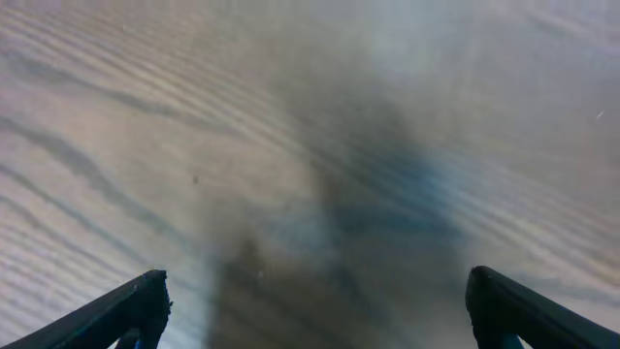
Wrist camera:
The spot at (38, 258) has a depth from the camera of 161 mm.
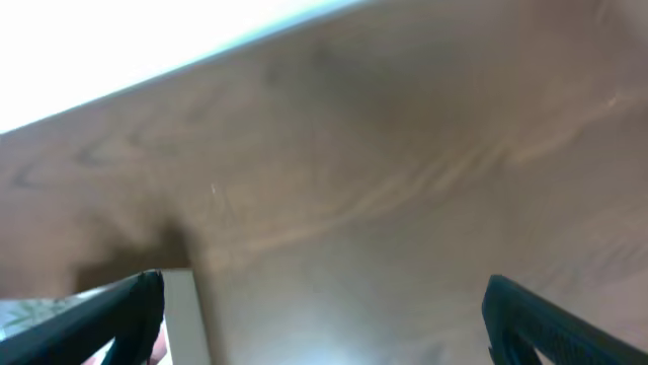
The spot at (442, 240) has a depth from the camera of 441 mm.
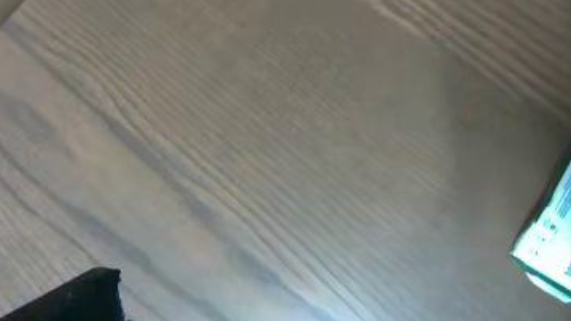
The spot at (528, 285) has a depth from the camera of 309 mm.
